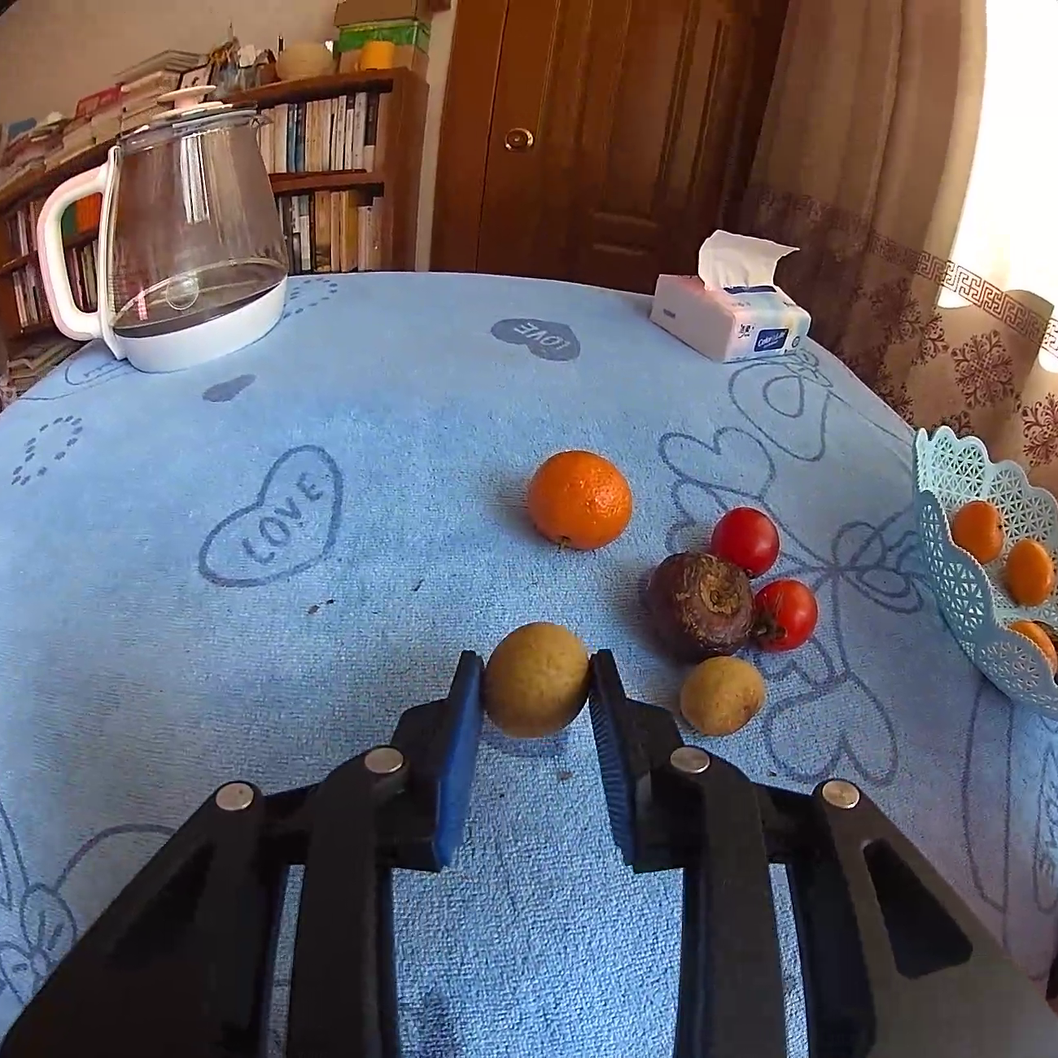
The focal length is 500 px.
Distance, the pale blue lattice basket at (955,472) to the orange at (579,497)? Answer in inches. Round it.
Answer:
11 in
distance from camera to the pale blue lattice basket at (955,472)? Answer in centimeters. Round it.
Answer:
24 cm
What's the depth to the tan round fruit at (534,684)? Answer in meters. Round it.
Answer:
0.11 m
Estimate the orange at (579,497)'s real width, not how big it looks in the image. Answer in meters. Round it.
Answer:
0.04 m
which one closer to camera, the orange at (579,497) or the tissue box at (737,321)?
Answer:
The orange
